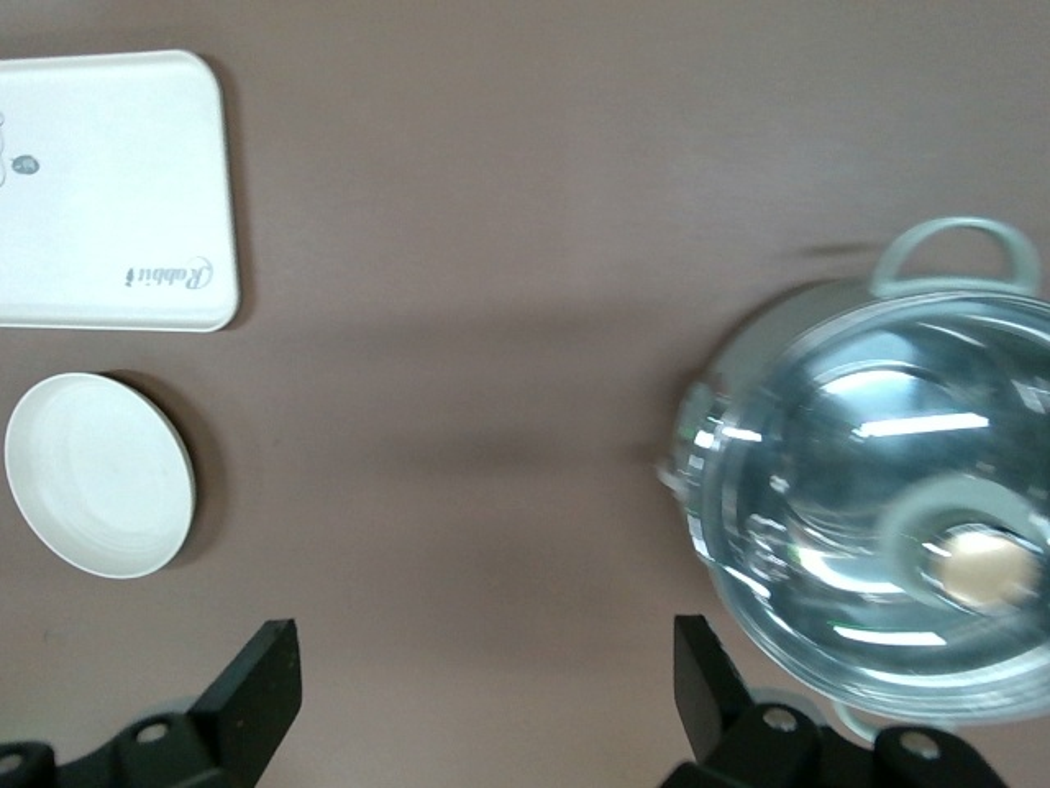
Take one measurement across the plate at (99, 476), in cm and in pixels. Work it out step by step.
Actual size ~ 20.2 cm
Opposite edges: (28, 392), (173, 558)
Size in pixels = sqrt((173 - 28)**2 + (558 - 392)**2) = 220 px
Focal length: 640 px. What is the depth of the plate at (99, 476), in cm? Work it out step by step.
Distance = focal length * actual size / size in pixels = 640 * 20.2 / 220 = 58.8 cm
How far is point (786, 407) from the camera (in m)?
0.417
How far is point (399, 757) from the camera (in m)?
0.610
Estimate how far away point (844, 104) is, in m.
0.417
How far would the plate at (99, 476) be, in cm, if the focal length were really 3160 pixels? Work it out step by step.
Distance = focal length * actual size / size in pixels = 3160 * 20.2 / 220 = 290.1 cm
